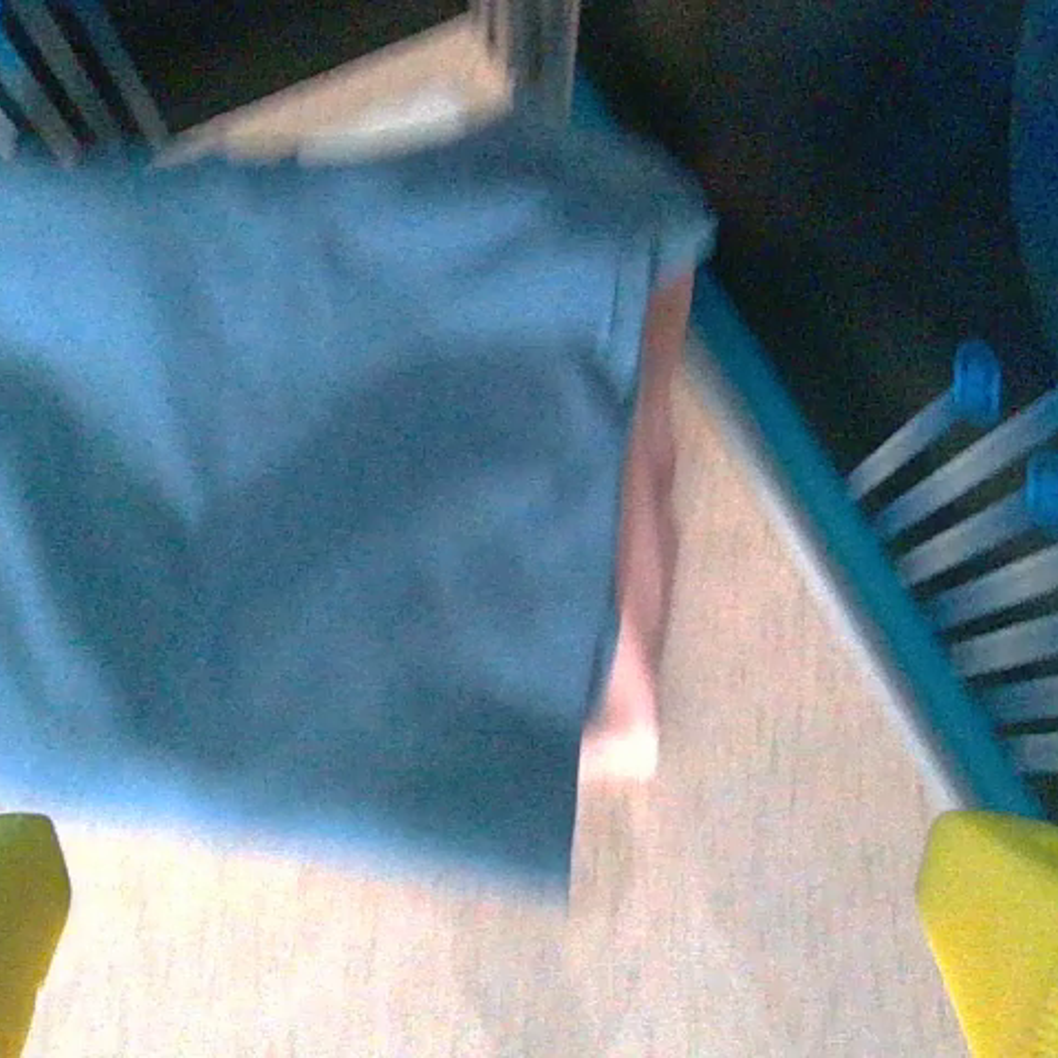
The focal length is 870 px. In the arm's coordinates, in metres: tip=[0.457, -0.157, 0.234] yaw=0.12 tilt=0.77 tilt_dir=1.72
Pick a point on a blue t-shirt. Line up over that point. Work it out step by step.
Blue t-shirt: pixel (256, 488)
Spot straight below the gripper: (506, 831)
Error right in the image ≈ -0.076 m
Error up in the image ≈ 0.103 m
Image right, in the arm's axes = (cos(yaw), sin(yaw)) = (cos(0.12), sin(0.12)) = (0.993, 0.120)
Image up, in the arm's axes = (-sin(yaw), cos(yaw)) = (-0.120, 0.993)
Move = error right × image right + error up × image up = -0.076 × (0.993, 0.120) + 0.103 × (-0.120, 0.993) = (-0.088, 0.093) m
Goal = tip + move = (0.457, -0.157) + (-0.088, 0.093) = (0.369, -0.064) m
Length of the move = √((-0.088)² + 0.093²) = 0.128 m
Already lined up (within 0.02 m)? 0.128 ≥ 0.02, so no
